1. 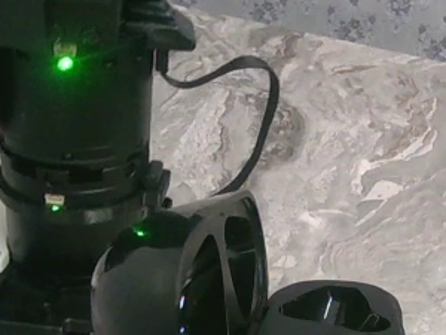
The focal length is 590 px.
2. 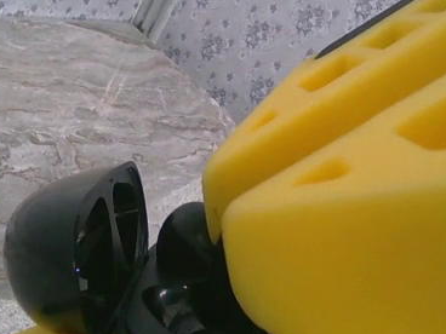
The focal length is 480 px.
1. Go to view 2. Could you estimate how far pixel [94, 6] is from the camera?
73.4 centimetres
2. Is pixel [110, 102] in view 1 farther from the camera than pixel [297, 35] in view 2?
no
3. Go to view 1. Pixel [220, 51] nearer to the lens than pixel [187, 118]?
no
